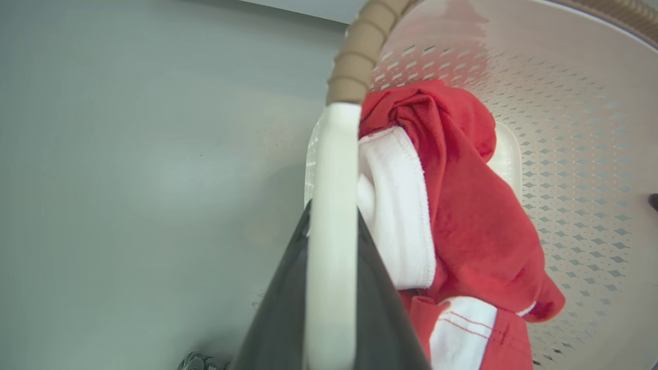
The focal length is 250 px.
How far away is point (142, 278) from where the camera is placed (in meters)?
0.298

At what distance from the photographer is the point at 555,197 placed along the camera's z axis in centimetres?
24.6

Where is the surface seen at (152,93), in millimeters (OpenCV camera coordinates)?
(-222, -131, 305)

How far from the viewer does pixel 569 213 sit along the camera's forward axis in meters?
0.234

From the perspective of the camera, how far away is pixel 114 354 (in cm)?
28.7

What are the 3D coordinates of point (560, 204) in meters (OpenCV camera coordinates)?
(0.230, 0.007, 0.241)

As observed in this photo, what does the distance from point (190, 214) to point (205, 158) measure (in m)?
0.074

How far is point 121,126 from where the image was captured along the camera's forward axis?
292 millimetres

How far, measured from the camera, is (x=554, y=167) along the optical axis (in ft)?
0.826

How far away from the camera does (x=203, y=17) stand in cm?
32.2

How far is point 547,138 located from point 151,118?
454 millimetres

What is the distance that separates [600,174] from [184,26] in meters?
0.495

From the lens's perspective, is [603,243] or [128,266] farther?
[128,266]

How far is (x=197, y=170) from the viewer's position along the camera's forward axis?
1.050ft

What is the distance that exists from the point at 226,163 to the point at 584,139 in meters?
0.390

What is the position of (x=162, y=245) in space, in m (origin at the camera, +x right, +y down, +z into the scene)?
(-0.208, 0.060, 0.306)

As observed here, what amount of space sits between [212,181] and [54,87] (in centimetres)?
20.6

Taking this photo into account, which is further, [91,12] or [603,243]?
[91,12]

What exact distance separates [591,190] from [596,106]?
7.7 centimetres

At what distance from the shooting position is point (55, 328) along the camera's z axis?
266mm
